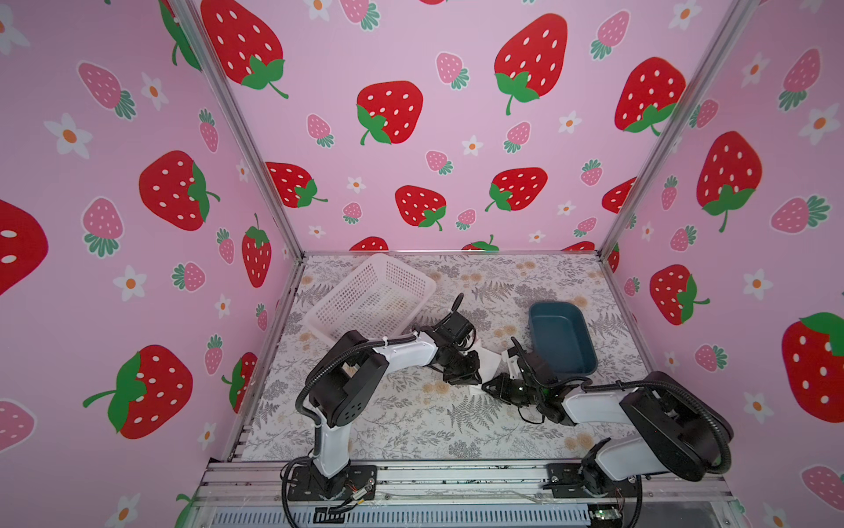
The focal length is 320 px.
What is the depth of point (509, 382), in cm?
81.7
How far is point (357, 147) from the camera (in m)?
0.958
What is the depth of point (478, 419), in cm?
84.9
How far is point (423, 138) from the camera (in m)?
0.942
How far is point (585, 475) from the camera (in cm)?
67.5
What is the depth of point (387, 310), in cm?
106.8
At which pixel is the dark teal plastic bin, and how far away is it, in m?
(560, 332), 1.010 m
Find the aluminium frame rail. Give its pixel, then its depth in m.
(357, 487), 0.735 m
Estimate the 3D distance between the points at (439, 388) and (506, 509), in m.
0.317
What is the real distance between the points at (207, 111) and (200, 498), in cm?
92.3
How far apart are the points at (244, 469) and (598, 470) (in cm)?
81.4
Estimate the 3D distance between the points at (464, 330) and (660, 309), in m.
0.639
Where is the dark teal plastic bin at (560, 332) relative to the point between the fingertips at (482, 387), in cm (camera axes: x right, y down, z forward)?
26.0, -13.7, 11.3
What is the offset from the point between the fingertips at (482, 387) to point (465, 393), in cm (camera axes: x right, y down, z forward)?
-5.0, 1.6, -0.4
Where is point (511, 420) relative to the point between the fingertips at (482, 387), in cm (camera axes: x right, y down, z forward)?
6.8, 7.1, -5.0
